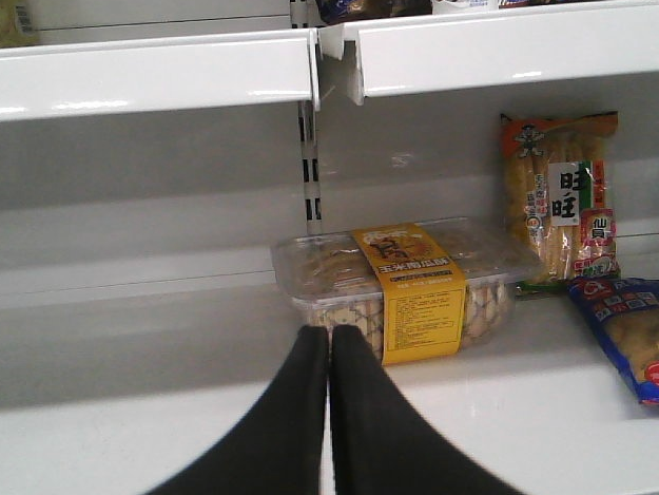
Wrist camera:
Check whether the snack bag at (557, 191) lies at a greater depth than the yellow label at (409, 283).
Yes.
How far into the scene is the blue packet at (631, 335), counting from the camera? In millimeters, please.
468 millimeters.
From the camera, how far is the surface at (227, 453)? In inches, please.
2.7 inches.
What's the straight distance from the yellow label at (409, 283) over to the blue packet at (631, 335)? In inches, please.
8.1 inches.
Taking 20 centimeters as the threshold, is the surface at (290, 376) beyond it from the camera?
No.
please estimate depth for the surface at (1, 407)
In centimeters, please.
49.1 centimeters.
